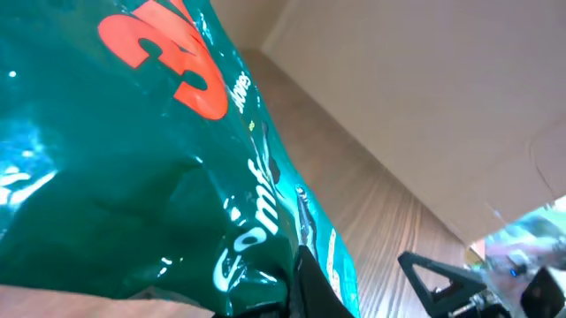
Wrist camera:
Q: I'm trying to tell which is farther from the camera, point column 546, row 160 or point column 416, row 197.
A: point column 416, row 197
Q: Tell me how far into the scene point column 332, row 63 sits, measured from the camera.
A: about 77.2 cm
Q: Measure how far point column 466, row 60 and point column 546, row 160 are from each other.
A: about 28.1 cm
